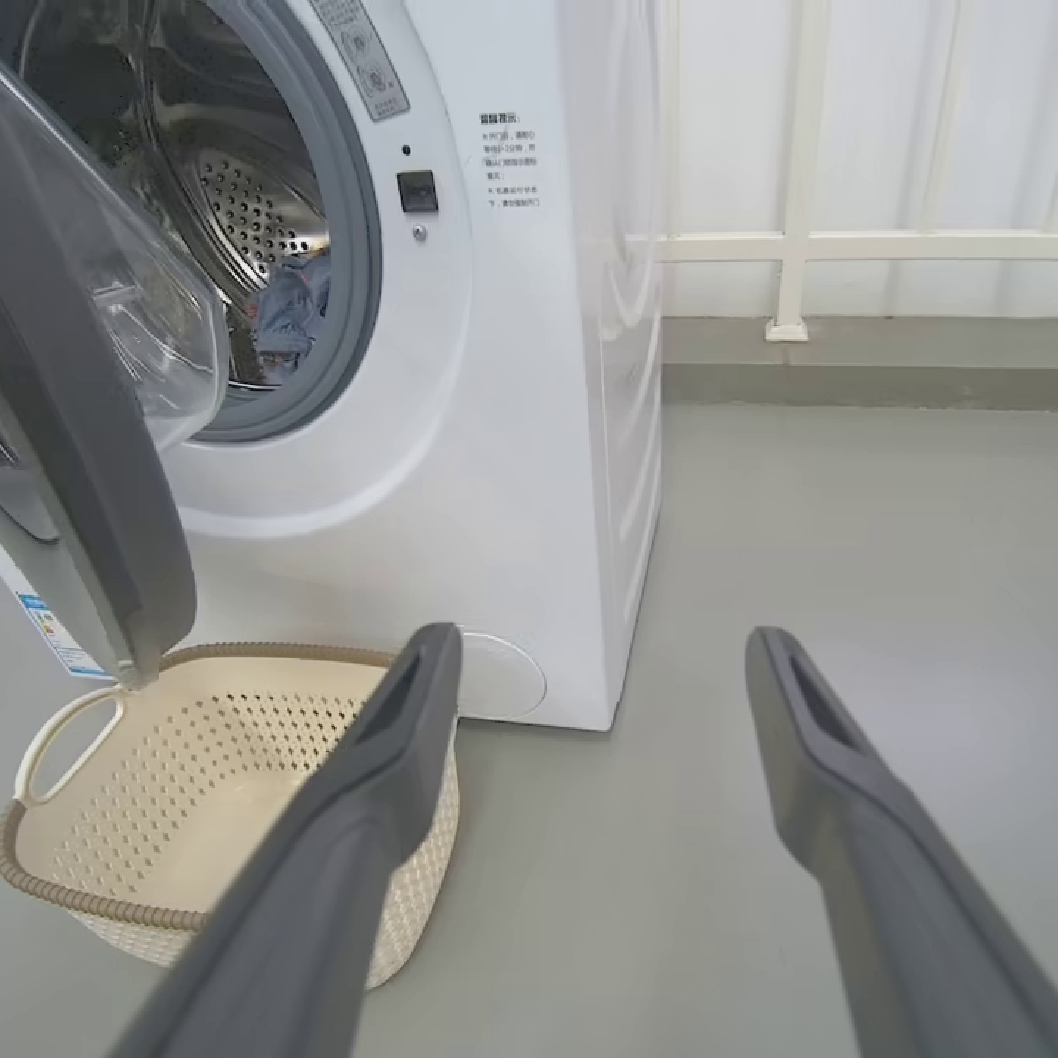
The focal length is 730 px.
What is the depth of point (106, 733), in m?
0.53
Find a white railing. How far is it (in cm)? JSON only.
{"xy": [794, 244], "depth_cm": 111.1}
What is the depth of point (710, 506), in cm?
96.1
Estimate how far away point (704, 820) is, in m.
0.56
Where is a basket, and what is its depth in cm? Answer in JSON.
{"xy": [121, 847], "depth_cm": 53.0}
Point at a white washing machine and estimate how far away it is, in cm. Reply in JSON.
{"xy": [193, 475], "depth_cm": 56.0}
